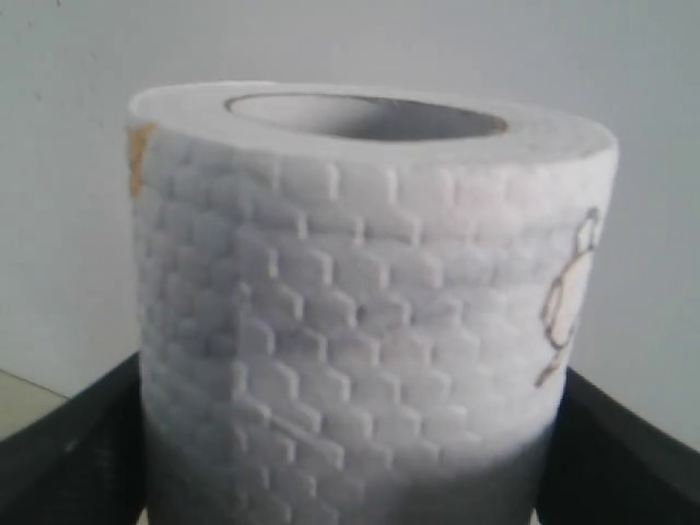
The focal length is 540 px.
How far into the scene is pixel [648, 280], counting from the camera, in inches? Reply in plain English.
In this image, the depth of pixel [648, 280] is roughly 11.8 inches.

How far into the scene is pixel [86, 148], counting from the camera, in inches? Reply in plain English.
In this image, the depth of pixel [86, 148] is roughly 16.5 inches.

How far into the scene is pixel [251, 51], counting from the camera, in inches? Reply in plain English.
In this image, the depth of pixel [251, 51] is roughly 13.5 inches.

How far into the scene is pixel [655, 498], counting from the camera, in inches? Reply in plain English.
In this image, the depth of pixel [655, 498] is roughly 2.7 inches.

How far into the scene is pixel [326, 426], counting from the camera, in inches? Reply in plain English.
In this image, the depth of pixel [326, 426] is roughly 2.6 inches.

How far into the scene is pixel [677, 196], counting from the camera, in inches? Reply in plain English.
In this image, the depth of pixel [677, 196] is roughly 11.0 inches.

